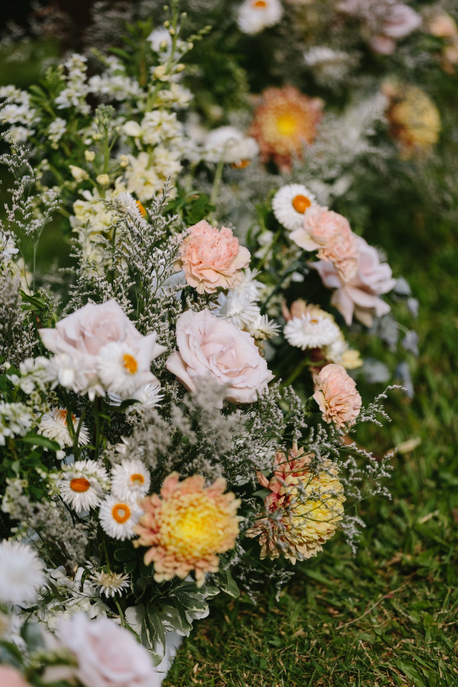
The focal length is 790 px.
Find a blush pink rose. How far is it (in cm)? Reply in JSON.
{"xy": [95, 340], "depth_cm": 65.1}
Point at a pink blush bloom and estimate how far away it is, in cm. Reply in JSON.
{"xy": [218, 356], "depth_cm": 73.8}
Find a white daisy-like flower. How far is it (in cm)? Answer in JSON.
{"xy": [124, 369], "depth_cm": 64.0}
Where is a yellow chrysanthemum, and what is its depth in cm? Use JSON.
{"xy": [187, 527], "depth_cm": 63.5}
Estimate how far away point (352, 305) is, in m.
0.981
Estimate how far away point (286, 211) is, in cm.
92.5
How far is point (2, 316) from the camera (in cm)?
71.2
